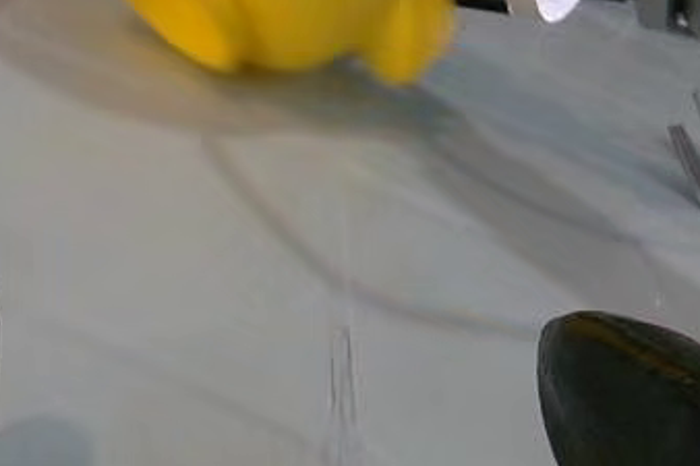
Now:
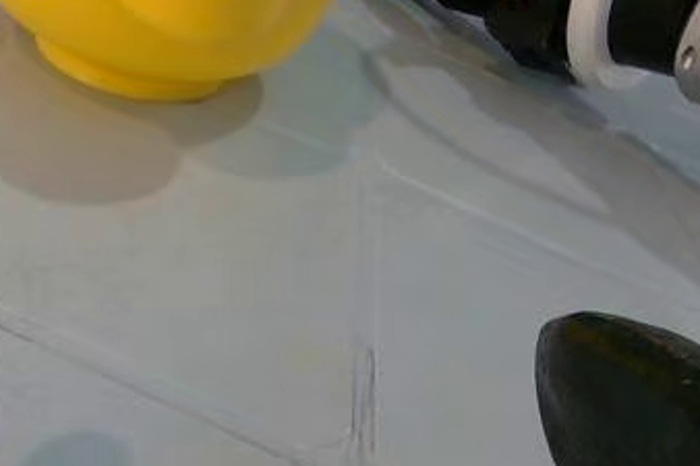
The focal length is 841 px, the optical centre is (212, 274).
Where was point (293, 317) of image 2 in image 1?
[268, 297]
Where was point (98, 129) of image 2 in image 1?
[66, 117]
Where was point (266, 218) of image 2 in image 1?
[236, 205]
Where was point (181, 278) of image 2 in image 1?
[156, 257]
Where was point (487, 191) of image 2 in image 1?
[445, 191]
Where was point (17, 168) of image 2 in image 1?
out of view
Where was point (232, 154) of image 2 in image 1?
[200, 146]
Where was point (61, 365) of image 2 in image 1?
[41, 333]
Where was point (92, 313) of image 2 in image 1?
[70, 286]
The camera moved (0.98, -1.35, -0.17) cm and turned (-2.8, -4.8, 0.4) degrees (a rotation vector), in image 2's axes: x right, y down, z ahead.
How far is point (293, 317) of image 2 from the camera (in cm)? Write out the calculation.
Match in image 1: (268, 297)
Lens distortion: small
Corrected for the turn = (268, 297) rotated by (2.8, 4.8, -0.4) degrees = (339, 255)
Parallax in y = 255 − 317 = -62 px
Pixels from centre = 255 − 274 = -19 px
Depth = (focal length × move down − pixels from centre × move ahead) ÷ parallax = (841 × (-1.35) − (-19) × (-0.17)) ÷ (-62) = (-1135.35 − 3.23) ÷ (-62) = -1138.58 ÷ (-62) = 18.4 cm
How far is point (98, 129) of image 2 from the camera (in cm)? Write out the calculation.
Match in image 1: (66, 117)
Lens distortion: small
Corrected for the turn = (66, 117) rotated by (2.8, 4.8, -0.4) degrees = (135, 77)
Parallax in y = 77 − 129 = -52 px
Pixels from centre = 77 − 274 = -197 px
Depth = (focal length × move down − pixels from centre × move ahead) ÷ parallax = (841 × (-1.35) − (-197) × (-0.17)) ÷ (-52) = (-1135.35 − 33.49) ÷ (-52) = -1168.84 ÷ (-52) = 22.5 cm
